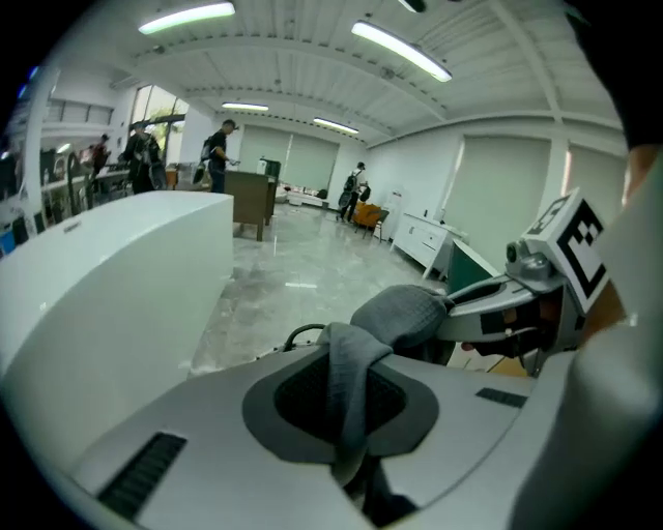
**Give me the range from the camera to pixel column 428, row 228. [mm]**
2088 mm.

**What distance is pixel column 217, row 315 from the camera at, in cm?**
71.9 cm.

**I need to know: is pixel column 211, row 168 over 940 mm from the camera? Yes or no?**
Yes.

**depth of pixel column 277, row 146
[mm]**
4073 mm.

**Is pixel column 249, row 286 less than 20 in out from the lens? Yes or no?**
No.

